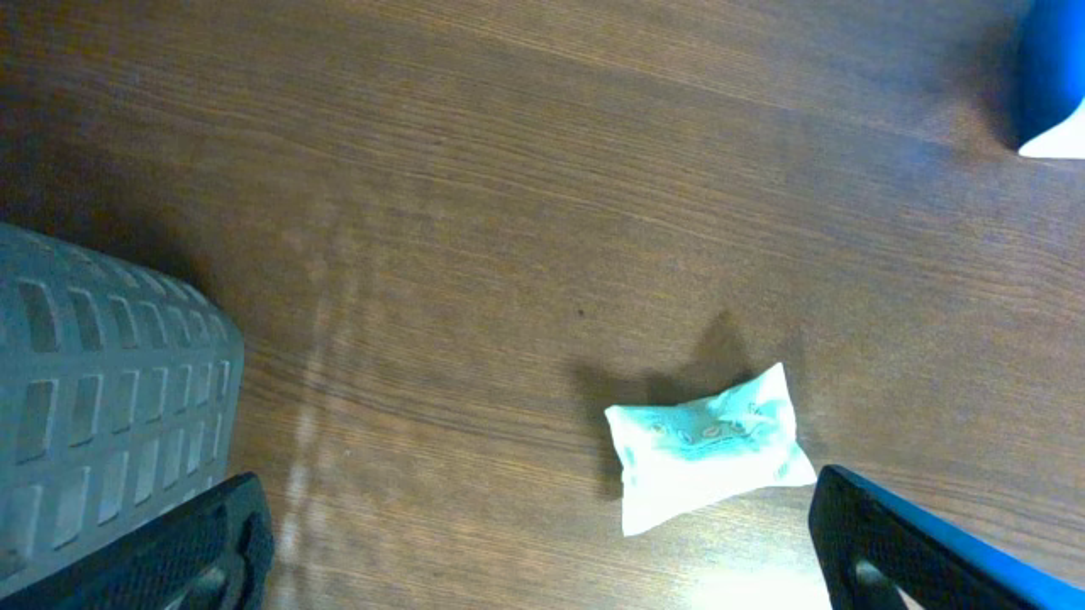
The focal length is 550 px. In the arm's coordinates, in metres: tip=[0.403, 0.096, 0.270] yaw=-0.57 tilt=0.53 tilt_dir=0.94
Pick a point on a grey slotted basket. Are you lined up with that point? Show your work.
Grey slotted basket: pixel (102, 407)
Going straight down, the gripper lands at: (527, 385)
Error right in the image: about -0.170 m
Error up in the image: about 0.000 m
Image right, in the arm's axes = (cos(yaw), sin(yaw)) = (cos(-0.57), sin(-0.57)) = (0.842, -0.540)
Image up, in the arm's axes = (-sin(yaw), cos(yaw)) = (0.540, 0.842)
Move = error right * image right + error up * image up = -0.170 * (0.842, -0.540) + 0.000 * (0.540, 0.842) = (-0.143, 0.092) m
New position = tip + move = (0.403, 0.096) + (-0.143, 0.092) = (0.260, 0.188) m
Length of the move = sqrt((-0.143)^2 + 0.092^2) = 0.170 m
Lined up (within 0.02 m)? 0.170 >= 0.02, so no
